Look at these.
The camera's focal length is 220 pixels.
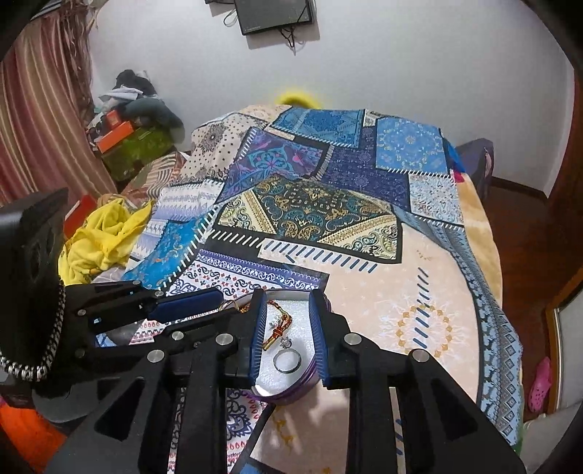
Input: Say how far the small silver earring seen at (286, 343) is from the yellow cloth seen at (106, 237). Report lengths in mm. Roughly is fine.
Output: about 605mm
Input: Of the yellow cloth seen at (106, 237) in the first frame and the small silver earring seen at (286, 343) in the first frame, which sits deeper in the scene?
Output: the yellow cloth
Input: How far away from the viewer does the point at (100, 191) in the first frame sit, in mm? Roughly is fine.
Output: about 1356mm
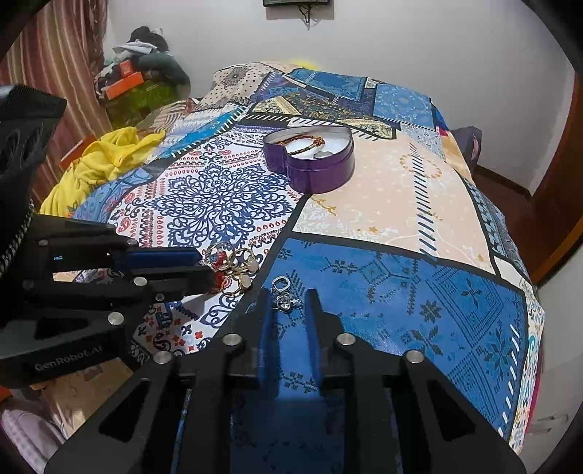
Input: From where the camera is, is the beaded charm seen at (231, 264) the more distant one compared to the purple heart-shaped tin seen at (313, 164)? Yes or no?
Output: no
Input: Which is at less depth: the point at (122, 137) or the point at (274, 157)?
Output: the point at (274, 157)
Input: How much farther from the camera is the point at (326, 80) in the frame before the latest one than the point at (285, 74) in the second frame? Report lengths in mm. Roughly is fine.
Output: 423mm
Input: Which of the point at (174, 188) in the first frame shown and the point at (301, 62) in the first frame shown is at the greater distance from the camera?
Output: the point at (301, 62) in the first frame shown
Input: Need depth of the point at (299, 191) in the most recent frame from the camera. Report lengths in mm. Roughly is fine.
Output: about 206mm
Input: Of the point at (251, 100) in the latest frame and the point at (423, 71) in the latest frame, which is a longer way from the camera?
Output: the point at (423, 71) in the latest frame
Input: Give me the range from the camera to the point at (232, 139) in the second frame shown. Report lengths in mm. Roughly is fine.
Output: about 294mm
